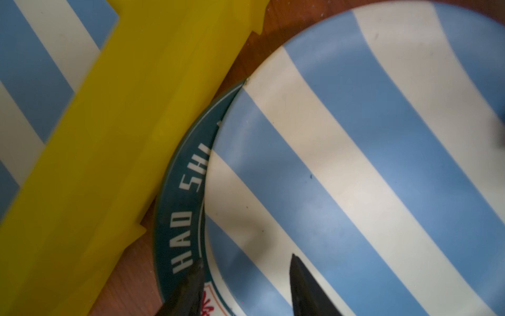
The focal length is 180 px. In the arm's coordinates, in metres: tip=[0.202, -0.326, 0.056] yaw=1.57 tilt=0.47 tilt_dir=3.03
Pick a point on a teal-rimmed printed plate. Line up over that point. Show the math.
Teal-rimmed printed plate: pixel (175, 205)
Going straight down, the gripper lands at: (245, 246)
Offset right in the picture ≈ -0.043 m
Offset up in the picture ≈ 0.027 m
Picture right, in the arm's axes = (cos(yaw), sin(yaw)) = (cos(1.57), sin(1.57)) = (0.001, 1.000)
Picture up, in the arm's axes = (-sin(yaw), cos(yaw)) = (-1.000, 0.001)
Move = offset right × picture right + offset up × picture up = -0.043 × (0.001, 1.000) + 0.027 × (-1.000, 0.001) = (-0.027, -0.043) m
New position = tip + move = (0.202, -0.326) + (-0.027, -0.043) = (0.175, -0.369) m
Length of the move = √((-0.027)² + (-0.043)²) = 0.051 m
Lined up before moving (within 0.02 m)? 0.051 ≥ 0.02, so no
